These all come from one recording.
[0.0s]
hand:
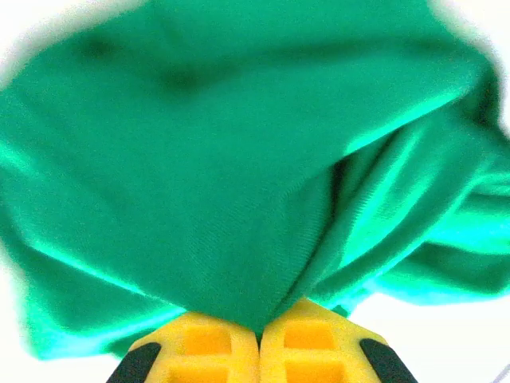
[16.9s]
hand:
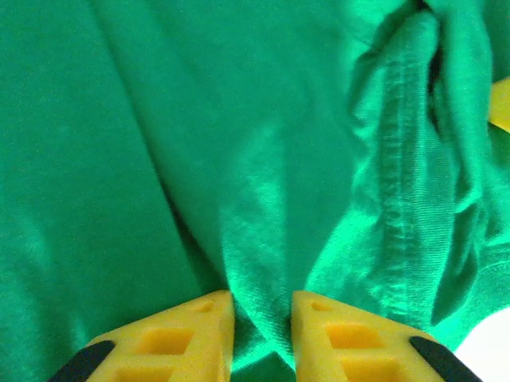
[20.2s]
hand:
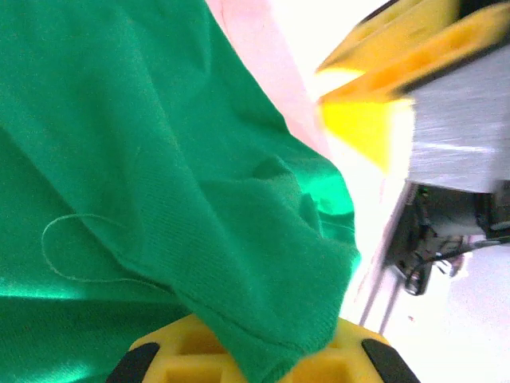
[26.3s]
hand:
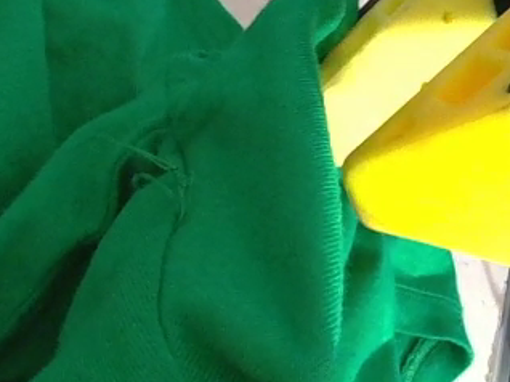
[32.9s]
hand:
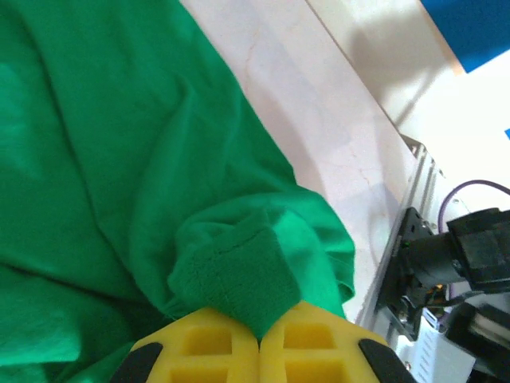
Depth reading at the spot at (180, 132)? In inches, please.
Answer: Approximately 9.9 inches
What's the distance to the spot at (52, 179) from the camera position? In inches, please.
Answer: Approximately 7.4 inches
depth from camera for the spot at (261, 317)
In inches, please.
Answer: Approximately 2.8 inches
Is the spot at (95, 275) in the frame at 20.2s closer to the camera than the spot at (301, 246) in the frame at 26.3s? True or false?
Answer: False
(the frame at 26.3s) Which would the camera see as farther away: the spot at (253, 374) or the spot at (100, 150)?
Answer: The spot at (100, 150)
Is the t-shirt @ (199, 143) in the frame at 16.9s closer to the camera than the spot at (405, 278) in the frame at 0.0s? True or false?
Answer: True
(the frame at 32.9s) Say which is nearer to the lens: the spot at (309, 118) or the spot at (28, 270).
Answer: The spot at (28, 270)
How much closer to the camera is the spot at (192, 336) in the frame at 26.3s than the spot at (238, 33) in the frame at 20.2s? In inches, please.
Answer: 6.9 inches
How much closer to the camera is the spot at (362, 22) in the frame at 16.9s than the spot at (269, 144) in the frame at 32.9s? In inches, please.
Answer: 8.7 inches
